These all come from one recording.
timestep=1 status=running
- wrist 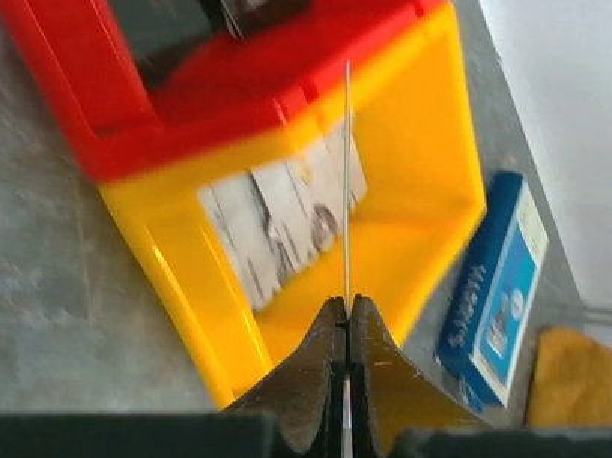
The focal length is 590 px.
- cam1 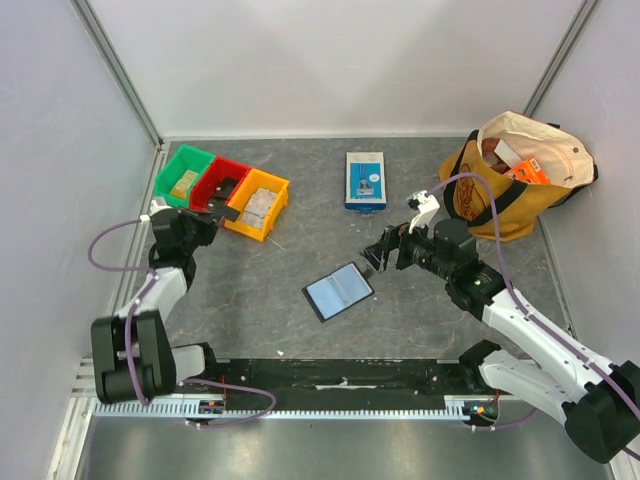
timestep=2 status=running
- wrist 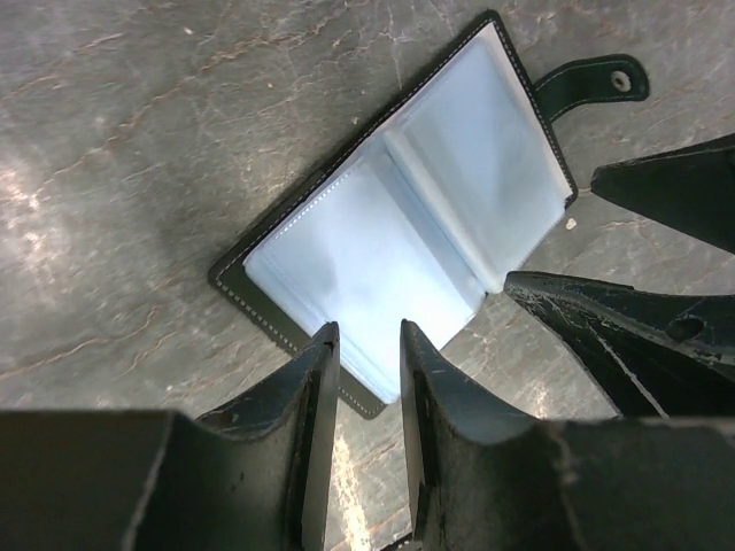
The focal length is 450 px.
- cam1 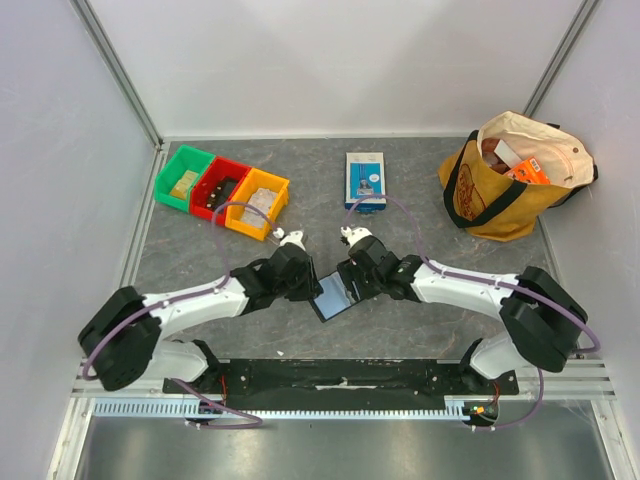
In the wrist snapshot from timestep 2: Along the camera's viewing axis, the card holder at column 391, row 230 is 7.2 in out.
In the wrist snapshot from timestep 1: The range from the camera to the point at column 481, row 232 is 20.4 in.
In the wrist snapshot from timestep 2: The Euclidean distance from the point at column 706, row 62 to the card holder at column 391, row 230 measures 8.9 in.
